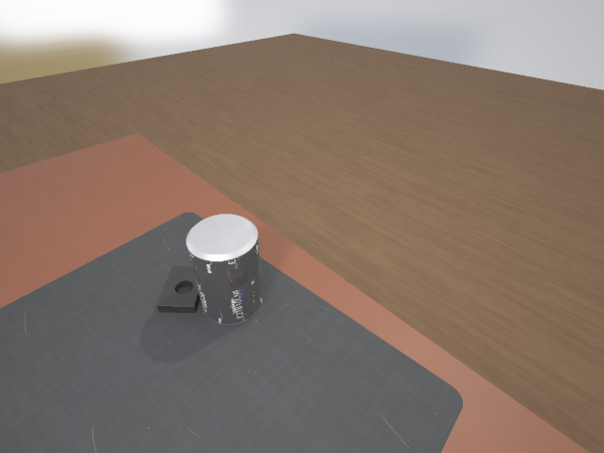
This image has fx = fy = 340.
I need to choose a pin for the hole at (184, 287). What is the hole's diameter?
approximately 2.2 cm
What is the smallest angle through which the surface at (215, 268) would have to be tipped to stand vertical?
approximately 0 deg
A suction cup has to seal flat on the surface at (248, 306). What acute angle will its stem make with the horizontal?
approximately 0 deg
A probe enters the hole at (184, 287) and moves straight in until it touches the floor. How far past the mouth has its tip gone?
approximately 1.0 cm
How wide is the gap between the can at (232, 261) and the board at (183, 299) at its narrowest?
approximately 0.4 cm
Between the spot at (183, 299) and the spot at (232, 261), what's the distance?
approximately 11.8 cm
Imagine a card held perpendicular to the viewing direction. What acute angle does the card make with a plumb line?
approximately 39 deg
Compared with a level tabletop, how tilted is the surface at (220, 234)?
approximately 0 deg
